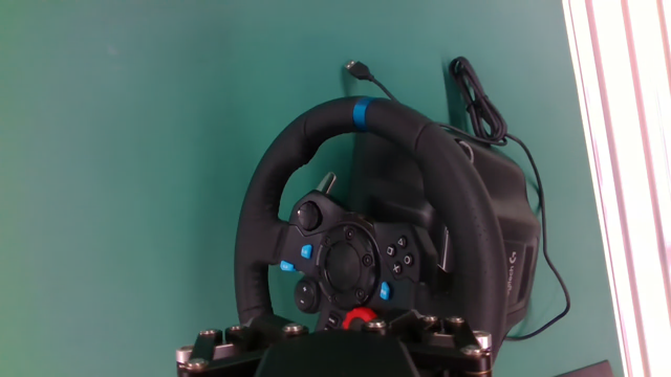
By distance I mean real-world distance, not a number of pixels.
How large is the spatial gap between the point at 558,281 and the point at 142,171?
1.653 feet

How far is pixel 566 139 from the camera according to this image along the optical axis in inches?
21.61

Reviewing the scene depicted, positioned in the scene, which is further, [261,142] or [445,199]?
[261,142]

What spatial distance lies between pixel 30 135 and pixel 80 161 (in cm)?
6.2

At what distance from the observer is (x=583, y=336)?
1.878 ft

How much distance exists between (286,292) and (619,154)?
420 millimetres

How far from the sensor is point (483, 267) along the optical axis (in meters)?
0.298

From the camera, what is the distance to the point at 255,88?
53.6 centimetres

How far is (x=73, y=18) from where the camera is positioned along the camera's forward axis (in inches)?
20.81

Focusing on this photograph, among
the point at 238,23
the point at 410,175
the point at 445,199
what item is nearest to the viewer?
the point at 445,199

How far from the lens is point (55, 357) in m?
0.564

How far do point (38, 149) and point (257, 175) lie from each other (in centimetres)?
28.6

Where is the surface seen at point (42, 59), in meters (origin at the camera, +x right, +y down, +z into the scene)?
(-0.334, -0.153, 0.532)

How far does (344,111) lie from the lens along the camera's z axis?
14.91 inches

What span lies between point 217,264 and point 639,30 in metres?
0.555

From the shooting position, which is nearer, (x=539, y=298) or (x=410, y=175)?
(x=410, y=175)

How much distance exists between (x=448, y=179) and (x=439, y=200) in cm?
1.5

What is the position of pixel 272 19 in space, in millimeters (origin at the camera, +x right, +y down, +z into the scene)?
(-75, -196, 529)

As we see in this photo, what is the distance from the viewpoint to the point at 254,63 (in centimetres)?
53.4

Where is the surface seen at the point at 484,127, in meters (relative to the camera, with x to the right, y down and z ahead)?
(0.158, -0.074, 0.517)

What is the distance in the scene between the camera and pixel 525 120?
0.545 metres

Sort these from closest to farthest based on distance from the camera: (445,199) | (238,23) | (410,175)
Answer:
(445,199)
(410,175)
(238,23)

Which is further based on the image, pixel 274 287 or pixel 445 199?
pixel 274 287
